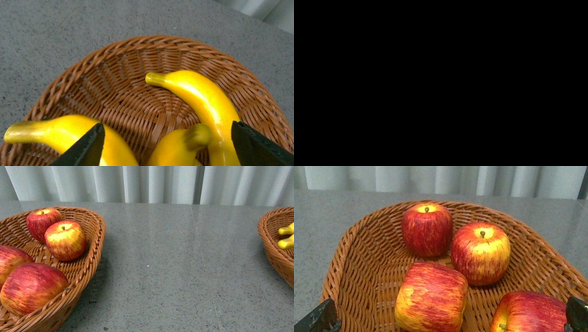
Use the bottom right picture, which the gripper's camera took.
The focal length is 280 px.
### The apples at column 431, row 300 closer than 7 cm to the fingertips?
No

